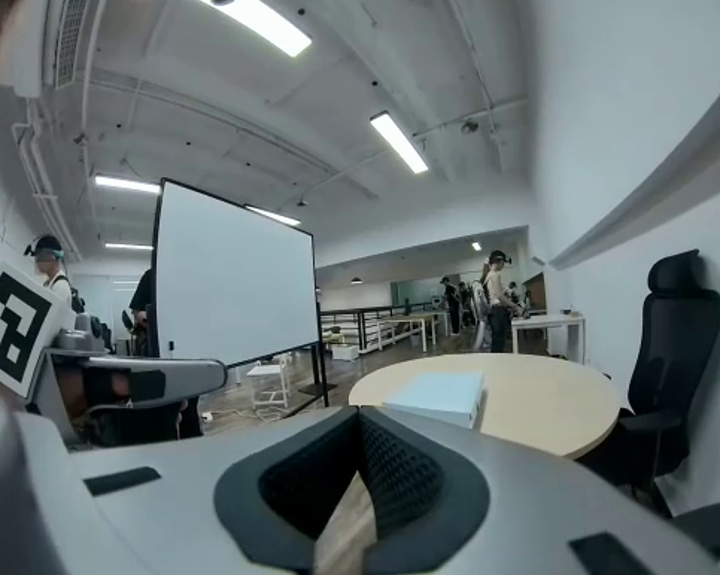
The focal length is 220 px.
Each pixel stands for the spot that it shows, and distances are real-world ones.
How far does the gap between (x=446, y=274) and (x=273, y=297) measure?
4.822 metres

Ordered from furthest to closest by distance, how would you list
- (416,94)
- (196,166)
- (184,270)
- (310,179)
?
(310,179) > (196,166) > (416,94) > (184,270)

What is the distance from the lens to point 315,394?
2658mm

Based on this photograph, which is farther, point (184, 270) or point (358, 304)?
point (358, 304)

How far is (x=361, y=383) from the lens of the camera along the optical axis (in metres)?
0.931

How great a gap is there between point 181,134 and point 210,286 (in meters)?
3.048

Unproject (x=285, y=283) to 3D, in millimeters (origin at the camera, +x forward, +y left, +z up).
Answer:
(1535, 518, 29)

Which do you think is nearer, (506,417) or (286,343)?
(506,417)

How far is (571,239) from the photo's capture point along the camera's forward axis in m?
1.631

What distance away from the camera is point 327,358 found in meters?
4.746

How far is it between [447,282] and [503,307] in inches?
118.38

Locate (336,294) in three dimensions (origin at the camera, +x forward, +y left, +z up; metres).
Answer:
(6.061, 0.644, -0.177)

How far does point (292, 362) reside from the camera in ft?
14.700

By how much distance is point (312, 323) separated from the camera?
171.0cm

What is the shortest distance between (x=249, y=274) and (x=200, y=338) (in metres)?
0.476

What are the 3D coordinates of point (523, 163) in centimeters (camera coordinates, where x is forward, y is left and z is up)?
(287.7, -256.0, 199.8)

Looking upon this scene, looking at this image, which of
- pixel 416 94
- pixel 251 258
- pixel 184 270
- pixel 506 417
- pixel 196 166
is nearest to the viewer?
pixel 506 417

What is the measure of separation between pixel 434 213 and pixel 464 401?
3949mm

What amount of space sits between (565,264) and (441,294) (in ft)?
10.928

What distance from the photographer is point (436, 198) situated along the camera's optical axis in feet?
12.870

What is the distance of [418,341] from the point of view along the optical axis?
5.320 meters

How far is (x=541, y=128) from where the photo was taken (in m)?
1.615
